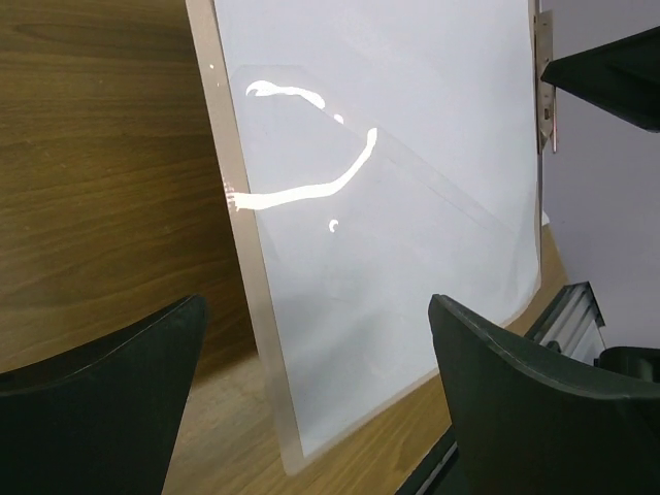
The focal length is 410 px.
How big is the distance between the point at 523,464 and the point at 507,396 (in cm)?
1.3

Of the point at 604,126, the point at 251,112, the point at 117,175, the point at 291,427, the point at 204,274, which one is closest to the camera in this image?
the point at 251,112

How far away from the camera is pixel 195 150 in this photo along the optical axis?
28.7 centimetres

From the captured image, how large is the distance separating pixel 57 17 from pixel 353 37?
7.94 inches

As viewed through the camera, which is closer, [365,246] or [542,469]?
[542,469]

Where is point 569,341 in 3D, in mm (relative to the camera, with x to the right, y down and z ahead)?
(390, 147, 658)

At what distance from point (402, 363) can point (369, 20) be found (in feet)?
0.534

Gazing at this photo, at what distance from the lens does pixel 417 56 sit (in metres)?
0.189

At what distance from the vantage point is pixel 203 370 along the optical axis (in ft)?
0.839

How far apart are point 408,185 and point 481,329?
0.106m

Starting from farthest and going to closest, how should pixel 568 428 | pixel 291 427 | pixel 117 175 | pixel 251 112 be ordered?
pixel 117 175 → pixel 291 427 → pixel 251 112 → pixel 568 428

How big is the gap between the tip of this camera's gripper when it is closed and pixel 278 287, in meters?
0.023

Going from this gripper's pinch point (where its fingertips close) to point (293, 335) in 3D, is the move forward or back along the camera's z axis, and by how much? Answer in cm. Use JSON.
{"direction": "forward", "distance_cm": 2.3}

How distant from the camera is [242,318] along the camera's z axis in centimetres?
28.2

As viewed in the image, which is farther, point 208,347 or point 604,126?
point 604,126

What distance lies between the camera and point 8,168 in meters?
0.211

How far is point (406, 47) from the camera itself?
184 millimetres

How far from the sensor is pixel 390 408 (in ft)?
1.167

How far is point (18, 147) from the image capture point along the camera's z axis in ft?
0.709

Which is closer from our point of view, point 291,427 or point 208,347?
point 291,427

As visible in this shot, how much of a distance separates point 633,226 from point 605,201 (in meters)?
0.060

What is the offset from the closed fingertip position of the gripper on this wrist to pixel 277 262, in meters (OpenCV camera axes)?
(-0.016, -0.015, 0.013)

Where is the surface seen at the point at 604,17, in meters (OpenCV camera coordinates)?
(0.422, -0.365, 0.619)

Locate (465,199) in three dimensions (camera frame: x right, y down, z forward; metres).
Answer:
(0.074, -0.029, 0.224)

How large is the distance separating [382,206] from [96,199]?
170 mm

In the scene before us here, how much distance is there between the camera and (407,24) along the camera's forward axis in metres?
0.183

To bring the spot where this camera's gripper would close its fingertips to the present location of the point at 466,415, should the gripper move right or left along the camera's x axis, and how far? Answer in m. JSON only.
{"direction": "right", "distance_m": 0.043}
